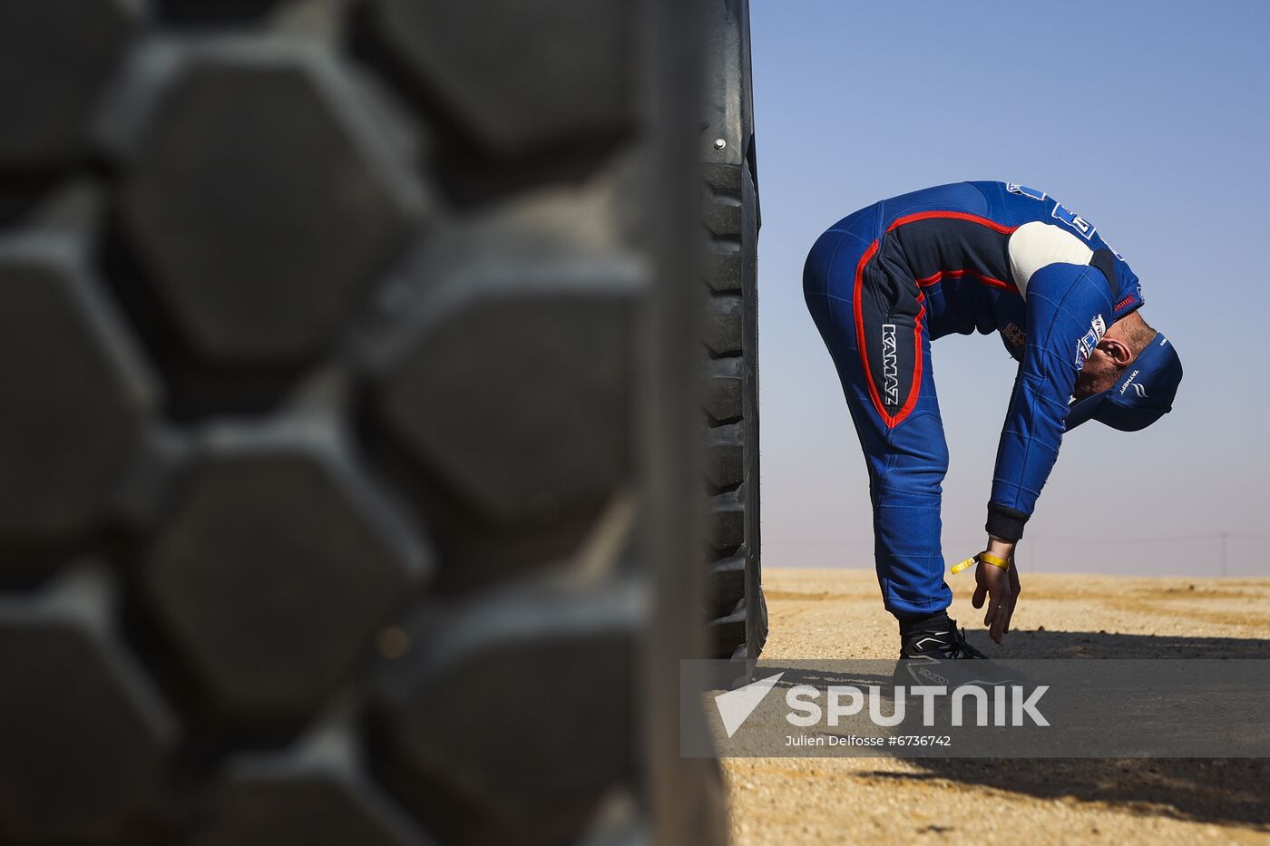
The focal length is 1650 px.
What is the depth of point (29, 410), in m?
1.564
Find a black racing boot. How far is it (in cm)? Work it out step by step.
Pixel: (945, 658)
Endpoints: (901, 646), (1022, 680)
Size in the image = sqrt((1022 - 901)^2 + (680 - 646)^2) = 126 px
Actual size: about 26.9 cm
Depth = focal length * actual size / size in the image = 1650 * 26.9 / 126 = 352.3 cm
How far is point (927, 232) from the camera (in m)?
3.585
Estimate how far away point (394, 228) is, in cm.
155.8
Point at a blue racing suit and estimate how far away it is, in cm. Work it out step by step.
Pixel: (943, 296)
Endpoints: (894, 612), (997, 182)
Size in the image = sqrt((997 - 894)^2 + (612 - 182)^2) = 442 px
Actual size: about 94.3 cm
Depth = focal length * actual size / size in the image = 1650 * 94.3 / 442 = 352.0 cm
